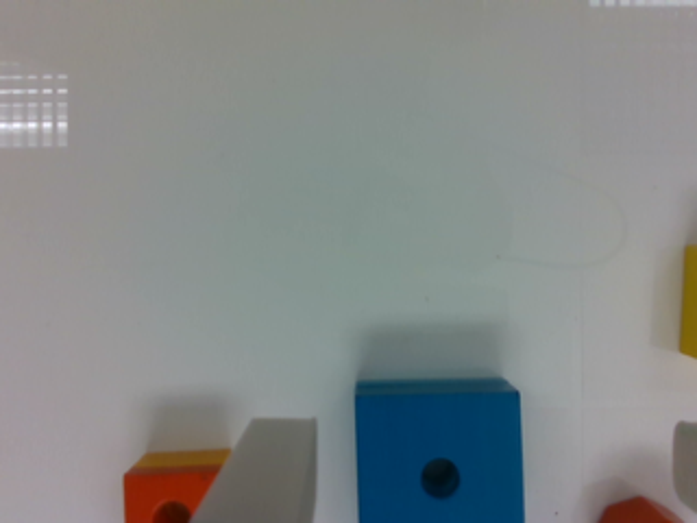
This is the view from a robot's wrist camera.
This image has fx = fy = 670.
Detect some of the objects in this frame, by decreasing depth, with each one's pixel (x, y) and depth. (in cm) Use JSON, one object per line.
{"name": "yellow block", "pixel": [214, 456], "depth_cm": 29.7}
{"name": "blue block", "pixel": [436, 449], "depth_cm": 27.7}
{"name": "orange block", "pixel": [168, 487], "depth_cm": 27.6}

